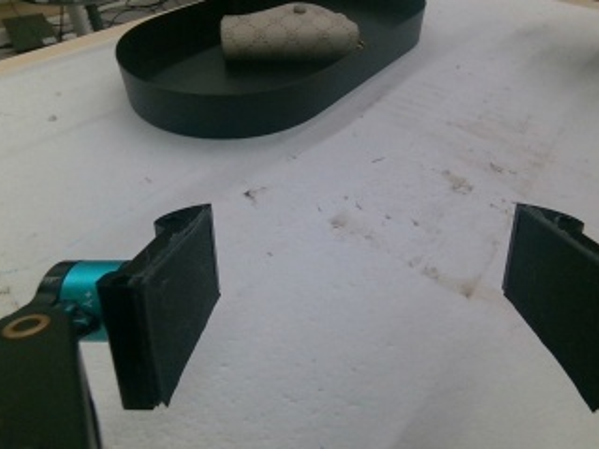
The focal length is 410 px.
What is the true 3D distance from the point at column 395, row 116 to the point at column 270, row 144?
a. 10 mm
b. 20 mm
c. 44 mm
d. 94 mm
d.
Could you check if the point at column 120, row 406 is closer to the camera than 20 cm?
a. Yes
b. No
a.
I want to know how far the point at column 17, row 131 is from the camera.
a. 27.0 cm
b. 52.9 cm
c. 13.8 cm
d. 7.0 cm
a.
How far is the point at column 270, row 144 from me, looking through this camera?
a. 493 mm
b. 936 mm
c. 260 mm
c.
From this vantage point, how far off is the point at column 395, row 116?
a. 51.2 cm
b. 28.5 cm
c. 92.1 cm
b.
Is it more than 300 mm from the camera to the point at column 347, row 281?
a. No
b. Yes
a.
